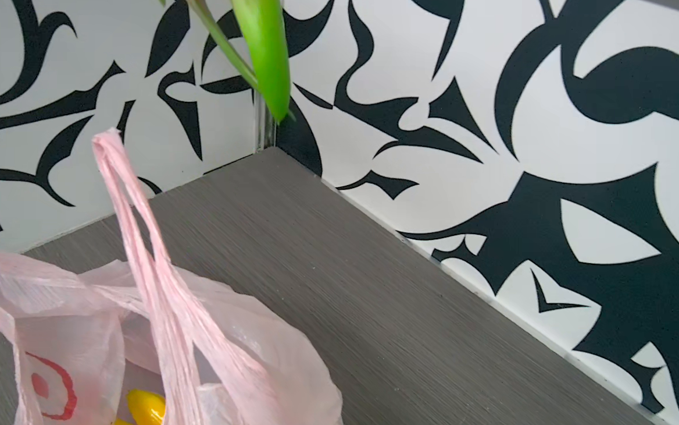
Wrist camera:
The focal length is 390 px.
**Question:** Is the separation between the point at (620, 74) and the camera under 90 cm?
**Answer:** yes

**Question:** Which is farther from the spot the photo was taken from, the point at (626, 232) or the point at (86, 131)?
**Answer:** point at (86, 131)

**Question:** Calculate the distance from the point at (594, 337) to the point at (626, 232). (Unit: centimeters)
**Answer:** 15.1

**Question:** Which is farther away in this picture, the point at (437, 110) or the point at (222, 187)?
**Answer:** point at (222, 187)

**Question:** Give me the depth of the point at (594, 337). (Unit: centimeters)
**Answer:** 53.4

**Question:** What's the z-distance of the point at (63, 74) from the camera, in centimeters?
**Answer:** 52.8

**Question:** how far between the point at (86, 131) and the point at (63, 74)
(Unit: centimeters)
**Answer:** 8.0

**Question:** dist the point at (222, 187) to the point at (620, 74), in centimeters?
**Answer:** 56.6

